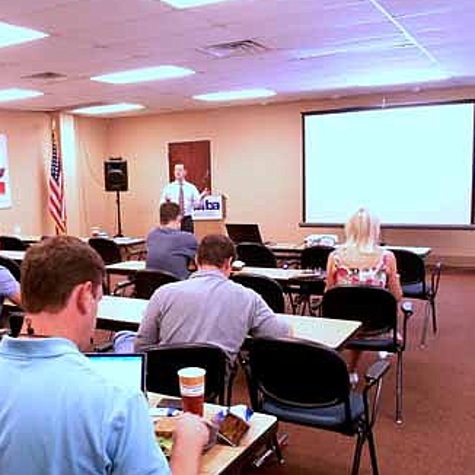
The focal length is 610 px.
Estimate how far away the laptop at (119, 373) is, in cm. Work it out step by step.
Opposite edges: (86, 356), (144, 358)
Real span ≈ 17.0 cm
Apparent span = √((144 - 86)² + (358 - 356)²) = 58 px
Distance = focal length × real span / apparent span = 610 × 17.0 / 58 = 178.8 cm
